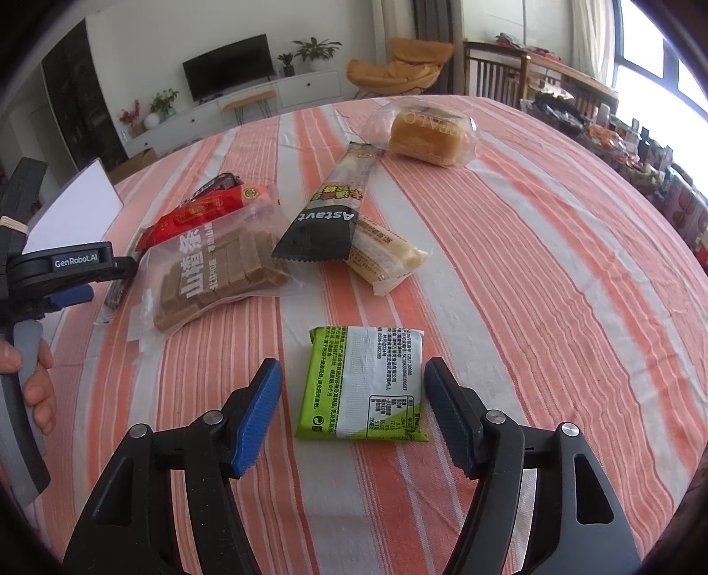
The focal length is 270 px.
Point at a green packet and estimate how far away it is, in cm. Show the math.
Pixel: (365, 376)
Opposite edges: (306, 381), (421, 384)
Apparent span = √((421 - 306)² + (384 - 381)²) = 115 px
Actual span ≈ 4.9 cm
Depth = focal length · actual span / apparent span = 270 · 4.9 / 115 = 11.5 cm
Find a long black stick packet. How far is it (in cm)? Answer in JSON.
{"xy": [321, 234], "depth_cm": 15.0}
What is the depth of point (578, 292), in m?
0.136
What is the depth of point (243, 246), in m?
0.164
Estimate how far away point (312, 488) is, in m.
0.094
